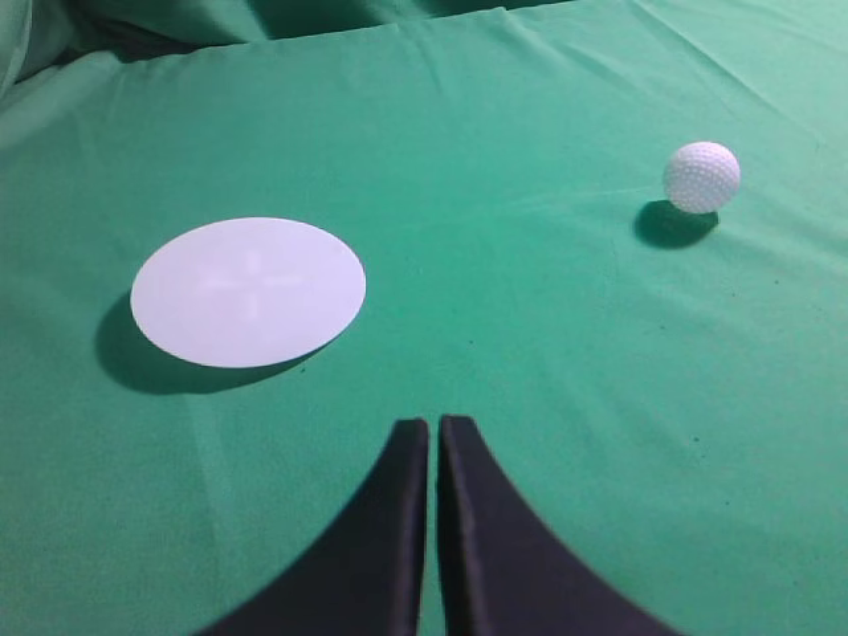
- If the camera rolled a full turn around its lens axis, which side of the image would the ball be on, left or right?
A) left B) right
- B
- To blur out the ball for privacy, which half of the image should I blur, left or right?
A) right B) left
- A
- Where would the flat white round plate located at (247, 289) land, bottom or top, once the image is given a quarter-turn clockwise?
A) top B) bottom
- A
